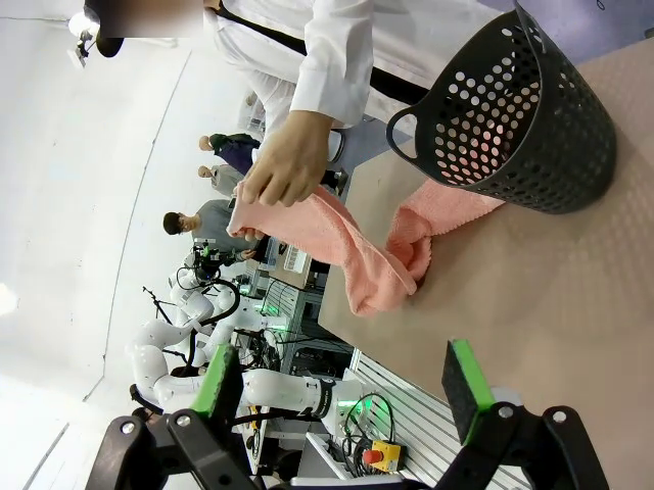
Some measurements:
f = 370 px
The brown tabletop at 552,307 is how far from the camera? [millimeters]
451 mm
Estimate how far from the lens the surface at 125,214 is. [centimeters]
358.0 cm
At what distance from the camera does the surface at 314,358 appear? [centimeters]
247.2 cm
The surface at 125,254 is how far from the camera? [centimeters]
358.7 cm
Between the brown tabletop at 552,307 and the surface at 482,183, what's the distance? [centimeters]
22.4 cm
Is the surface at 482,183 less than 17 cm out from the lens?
no
